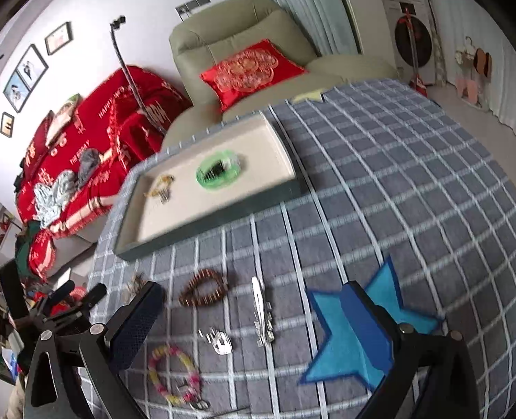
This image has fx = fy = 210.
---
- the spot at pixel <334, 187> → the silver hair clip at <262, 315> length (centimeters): 16.3
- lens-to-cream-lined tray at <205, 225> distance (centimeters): 25.5
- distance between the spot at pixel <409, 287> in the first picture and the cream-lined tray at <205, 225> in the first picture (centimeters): 23.3
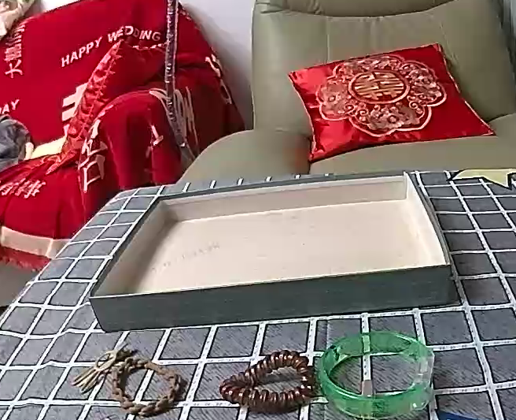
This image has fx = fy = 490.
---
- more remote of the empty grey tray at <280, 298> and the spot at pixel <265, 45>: spot at pixel <265, 45>
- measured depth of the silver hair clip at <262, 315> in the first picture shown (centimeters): 17.2
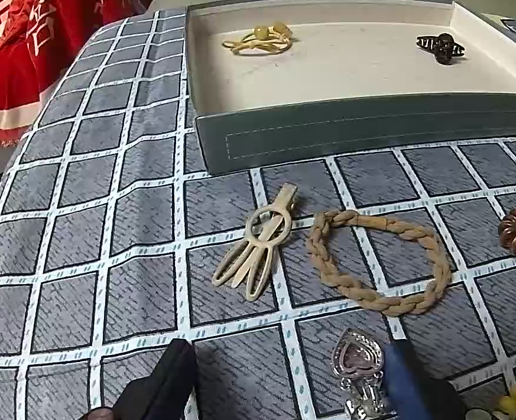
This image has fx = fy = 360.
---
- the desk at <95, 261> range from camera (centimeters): 15.7
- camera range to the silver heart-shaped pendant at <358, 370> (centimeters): 11.2
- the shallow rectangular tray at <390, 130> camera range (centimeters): 18.3
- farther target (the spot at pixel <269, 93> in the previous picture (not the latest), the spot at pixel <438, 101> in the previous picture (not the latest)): spot at pixel <269, 93> in the previous picture (not the latest)
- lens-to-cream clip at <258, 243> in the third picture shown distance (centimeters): 15.1
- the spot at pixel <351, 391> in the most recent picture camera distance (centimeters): 10.9
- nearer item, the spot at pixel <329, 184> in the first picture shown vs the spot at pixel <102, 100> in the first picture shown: spot at pixel <329, 184> in the first picture shown
